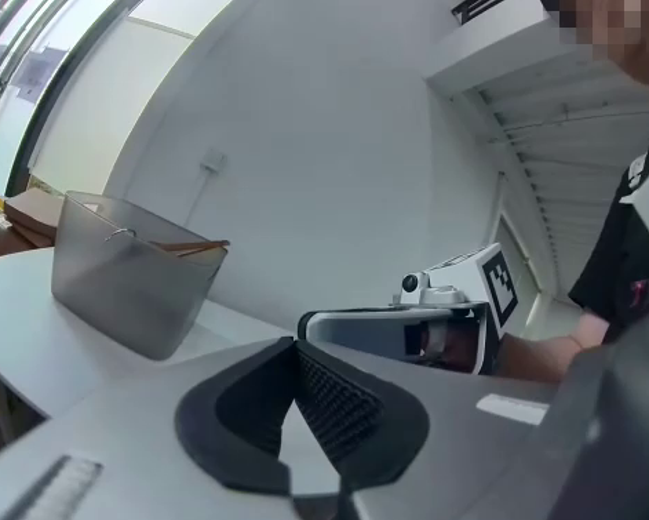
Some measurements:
[request] Which is nearest the camera out of the surface at (x=374, y=68) and the container located at (x=128, y=275)?
[reply] The container located at (x=128, y=275) is nearer.
[request] Is the distance from the camera to the surface at (x=401, y=255) smaller than the distance from the camera to the surface at (x=298, y=312)? Answer yes or no.
[reply] No.
[request] How far is the surface at (x=420, y=82) from the container located at (x=128, y=275)? Roughly is fine.
[reply] They're about 168 centimeters apart.
[request] The surface at (x=156, y=319) or the surface at (x=383, y=305), which one's closer?
[reply] Closer: the surface at (x=156, y=319)
[request] How far from the camera would you say the surface at (x=420, y=82) is? Roughly is fine.
[reply] The depth is 101 centimeters.
[request] Find the distance between the surface at (x=347, y=119) and the camera. Roughly is fine.
[reply] About 90 centimeters.
[request] Tell me the distance between the surface at (x=298, y=312) and the surface at (x=383, y=305). Roughly is fine.
[reply] Looks like 51 centimeters.
[request] distance from the surface at (x=347, y=119) to the surface at (x=401, y=255)? Roughly is fine.
[reply] It's about 79 centimeters.
